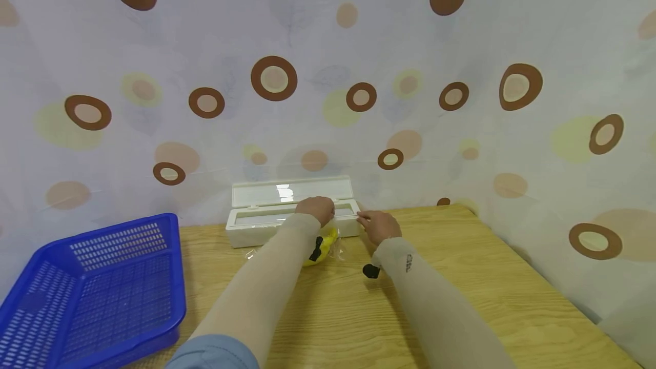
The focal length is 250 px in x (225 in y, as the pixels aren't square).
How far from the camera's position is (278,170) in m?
0.702

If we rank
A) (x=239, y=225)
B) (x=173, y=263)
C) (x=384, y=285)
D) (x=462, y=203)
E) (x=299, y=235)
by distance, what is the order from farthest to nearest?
(x=462, y=203) → (x=239, y=225) → (x=384, y=285) → (x=173, y=263) → (x=299, y=235)

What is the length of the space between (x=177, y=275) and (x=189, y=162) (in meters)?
0.310

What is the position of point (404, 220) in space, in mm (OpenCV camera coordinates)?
(238, 112, 734)

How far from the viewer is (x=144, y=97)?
0.527 meters

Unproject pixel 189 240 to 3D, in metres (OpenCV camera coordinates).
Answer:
(-0.354, 0.163, 0.680)

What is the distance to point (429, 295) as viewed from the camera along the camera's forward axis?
1.226ft

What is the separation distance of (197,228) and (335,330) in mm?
490

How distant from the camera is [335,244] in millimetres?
613

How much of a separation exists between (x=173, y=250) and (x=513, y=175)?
0.785 meters

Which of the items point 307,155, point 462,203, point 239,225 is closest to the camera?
point 239,225

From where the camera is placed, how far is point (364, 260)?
610 millimetres

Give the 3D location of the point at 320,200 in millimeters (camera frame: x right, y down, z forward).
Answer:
(-3, 37, 578)

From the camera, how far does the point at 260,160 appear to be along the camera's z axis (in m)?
0.674

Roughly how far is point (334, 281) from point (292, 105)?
46.1cm

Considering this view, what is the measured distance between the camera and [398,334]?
0.453 meters

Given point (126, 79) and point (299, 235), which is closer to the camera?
point (299, 235)

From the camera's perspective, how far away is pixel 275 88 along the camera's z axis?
1.883 ft

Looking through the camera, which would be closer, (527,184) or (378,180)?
(527,184)

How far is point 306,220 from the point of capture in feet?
1.570

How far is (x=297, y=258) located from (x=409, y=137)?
0.473m

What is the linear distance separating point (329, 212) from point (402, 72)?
15.55 inches

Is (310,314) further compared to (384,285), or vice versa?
(384,285)
